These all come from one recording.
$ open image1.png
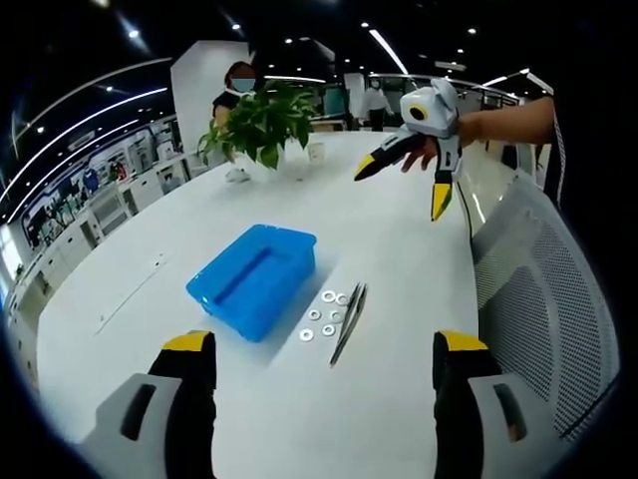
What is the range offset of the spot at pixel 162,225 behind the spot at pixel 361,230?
131 millimeters
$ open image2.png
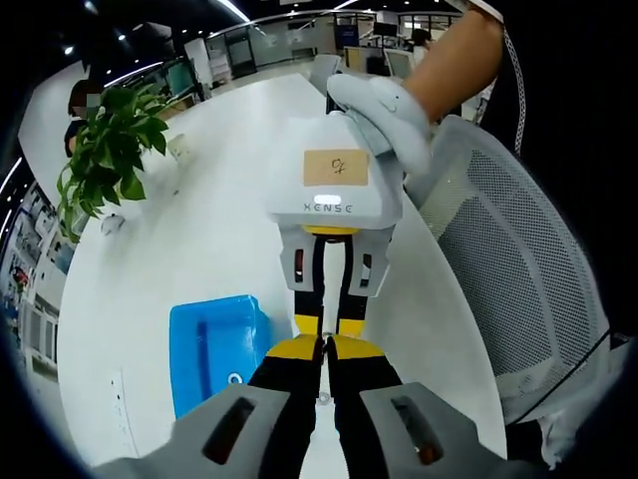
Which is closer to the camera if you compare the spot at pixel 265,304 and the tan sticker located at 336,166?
the tan sticker located at 336,166
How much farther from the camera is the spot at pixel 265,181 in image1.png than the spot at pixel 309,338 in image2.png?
582 millimeters
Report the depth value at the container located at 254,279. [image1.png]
311 millimeters
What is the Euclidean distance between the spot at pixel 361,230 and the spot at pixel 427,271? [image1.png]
152 millimeters
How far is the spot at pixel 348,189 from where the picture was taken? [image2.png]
79 millimeters
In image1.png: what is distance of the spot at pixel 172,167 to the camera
3123 millimeters
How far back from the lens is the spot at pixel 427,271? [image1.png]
290 millimeters
